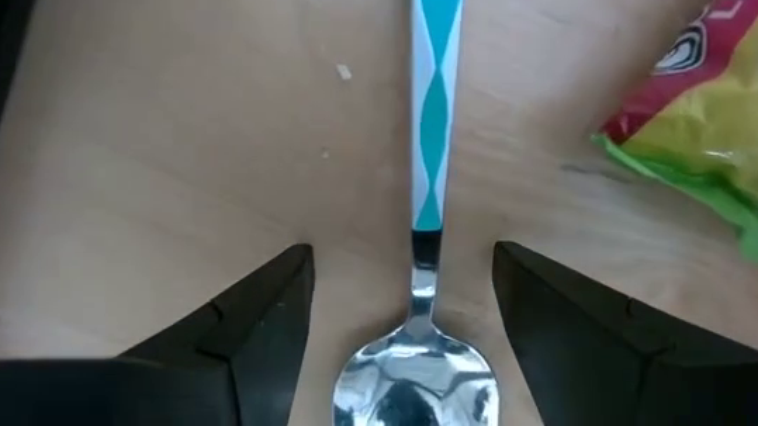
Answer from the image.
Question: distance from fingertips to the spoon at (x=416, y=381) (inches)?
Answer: About 1.3 inches from the spoon at (x=416, y=381).

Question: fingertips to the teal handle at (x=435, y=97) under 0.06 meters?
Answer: Yep

